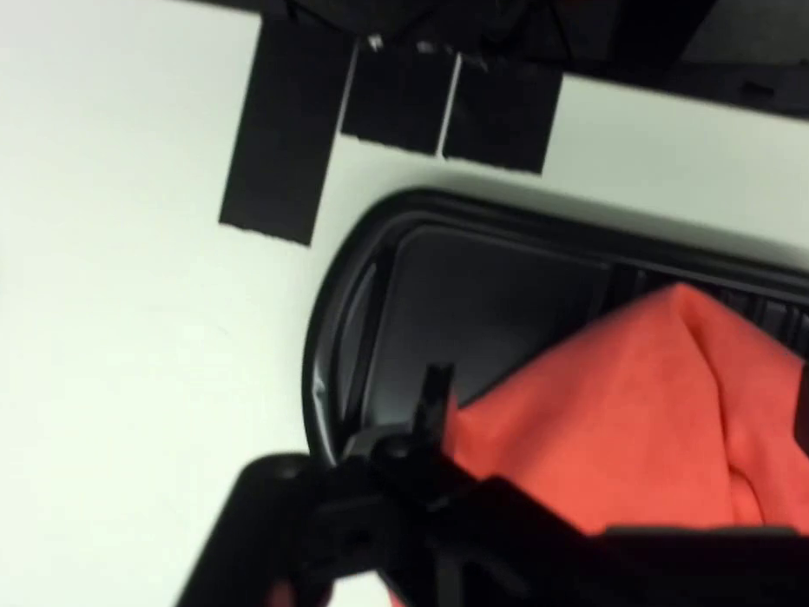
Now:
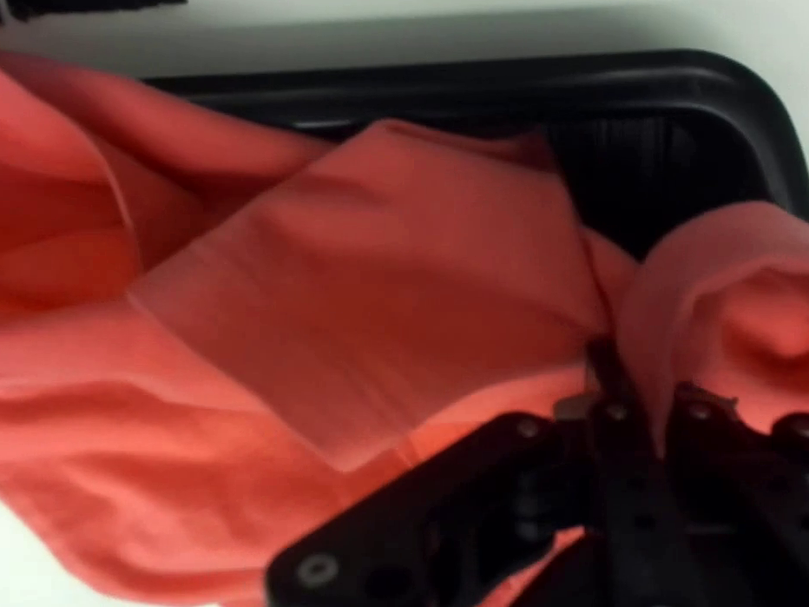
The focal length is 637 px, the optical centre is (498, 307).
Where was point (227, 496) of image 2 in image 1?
hidden
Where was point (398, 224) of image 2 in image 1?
[638, 325]
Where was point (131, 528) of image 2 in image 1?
hidden
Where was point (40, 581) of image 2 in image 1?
hidden
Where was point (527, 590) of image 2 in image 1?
on the gripper
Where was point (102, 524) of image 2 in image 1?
hidden
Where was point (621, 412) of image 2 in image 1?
on the gripper
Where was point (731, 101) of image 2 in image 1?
out of view
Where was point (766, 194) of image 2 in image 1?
out of view
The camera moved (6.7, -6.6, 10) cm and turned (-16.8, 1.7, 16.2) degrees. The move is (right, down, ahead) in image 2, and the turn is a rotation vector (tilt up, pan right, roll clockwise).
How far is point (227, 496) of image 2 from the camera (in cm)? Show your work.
Match in image 1: hidden, so can't triangulate
Depth ≈ 20.8 cm
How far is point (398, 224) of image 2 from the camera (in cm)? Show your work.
Match in image 1: (638, 325)
Lens distortion: small
Corrected for the turn = (638, 325) rotated by (16.8, -1.7, -16.2) degrees = (597, 98)
Parallax in x = 597 − 398 = 199 px
Pixels from centre = 597 − 498 = 99 px
Depth = (focal length × move right − pixels from centre × move ahead) ÷ parallax = (637 × 6.7 − 99 × 10) ÷ 199 = (4267.9 − 990) ÷ 199 = 3277.9 ÷ 199 = 16.5 cm
